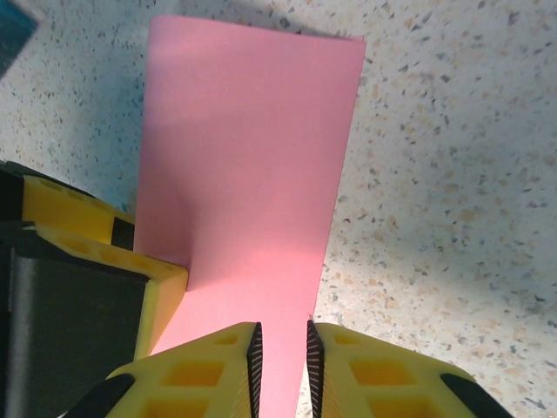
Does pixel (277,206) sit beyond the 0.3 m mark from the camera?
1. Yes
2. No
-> 2.
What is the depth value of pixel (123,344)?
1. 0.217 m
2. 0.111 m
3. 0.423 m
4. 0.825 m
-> 2.
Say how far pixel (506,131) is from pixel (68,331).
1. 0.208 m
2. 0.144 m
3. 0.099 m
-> 2.
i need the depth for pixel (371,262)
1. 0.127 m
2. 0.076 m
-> 1.
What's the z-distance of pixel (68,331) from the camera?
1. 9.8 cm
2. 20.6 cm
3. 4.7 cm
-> 1.
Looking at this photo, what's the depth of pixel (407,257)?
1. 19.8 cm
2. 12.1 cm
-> 2.
